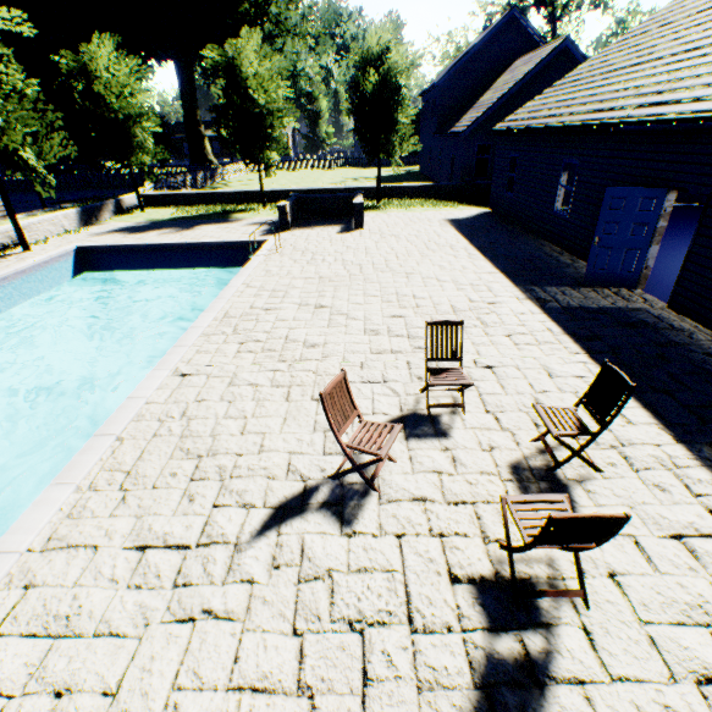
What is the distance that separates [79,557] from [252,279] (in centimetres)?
832

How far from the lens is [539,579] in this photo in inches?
129

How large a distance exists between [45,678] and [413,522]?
120 inches

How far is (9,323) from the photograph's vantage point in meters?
12.3

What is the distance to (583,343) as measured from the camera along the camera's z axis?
6931 millimetres

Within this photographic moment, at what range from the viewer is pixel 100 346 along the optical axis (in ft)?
41.7

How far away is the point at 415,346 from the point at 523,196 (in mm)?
11743

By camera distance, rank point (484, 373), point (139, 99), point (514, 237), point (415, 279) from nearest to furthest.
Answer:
1. point (484, 373)
2. point (415, 279)
3. point (514, 237)
4. point (139, 99)

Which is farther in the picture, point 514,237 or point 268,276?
point 514,237

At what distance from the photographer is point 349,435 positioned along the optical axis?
5.00 metres

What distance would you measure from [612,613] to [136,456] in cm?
511

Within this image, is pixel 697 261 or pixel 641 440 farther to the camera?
pixel 697 261

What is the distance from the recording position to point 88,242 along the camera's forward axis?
52.2ft

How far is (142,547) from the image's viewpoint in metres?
3.70

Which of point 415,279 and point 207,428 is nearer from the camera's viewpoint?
point 207,428

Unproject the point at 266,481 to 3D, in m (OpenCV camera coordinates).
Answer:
(-1.00, 1.41, 4.37)

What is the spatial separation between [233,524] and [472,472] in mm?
2601

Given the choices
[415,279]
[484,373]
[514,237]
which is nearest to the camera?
[484,373]

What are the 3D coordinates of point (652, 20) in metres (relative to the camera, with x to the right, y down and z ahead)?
(9.69, -10.95, 12.81)

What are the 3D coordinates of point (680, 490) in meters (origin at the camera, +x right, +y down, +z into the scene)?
(3.41, 1.41, 4.04)

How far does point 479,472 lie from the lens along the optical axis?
14.3 feet

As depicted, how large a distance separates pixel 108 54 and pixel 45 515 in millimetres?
23511

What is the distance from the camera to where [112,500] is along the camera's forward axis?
4218 millimetres
